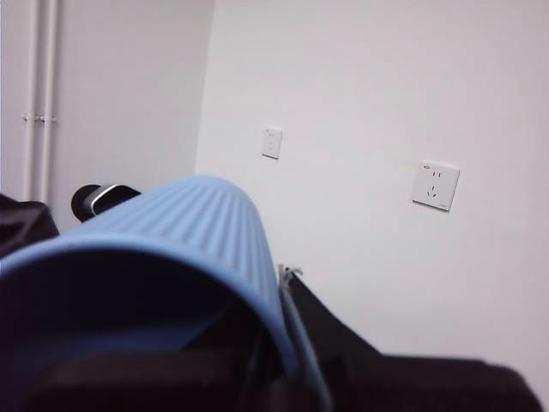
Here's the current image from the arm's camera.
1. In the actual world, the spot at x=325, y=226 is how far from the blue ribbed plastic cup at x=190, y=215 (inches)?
~35.3 inches
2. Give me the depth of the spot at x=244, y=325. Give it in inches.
~3.6 inches
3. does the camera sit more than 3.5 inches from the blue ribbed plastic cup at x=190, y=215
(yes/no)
Yes
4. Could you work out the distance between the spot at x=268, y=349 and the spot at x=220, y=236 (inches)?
~1.2 inches
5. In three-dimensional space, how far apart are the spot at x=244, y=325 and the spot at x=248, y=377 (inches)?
~0.7 inches
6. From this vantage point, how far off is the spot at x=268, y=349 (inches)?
~3.8 inches
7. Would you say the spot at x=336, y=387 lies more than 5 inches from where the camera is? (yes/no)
No
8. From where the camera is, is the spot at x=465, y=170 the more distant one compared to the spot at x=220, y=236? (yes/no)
Yes
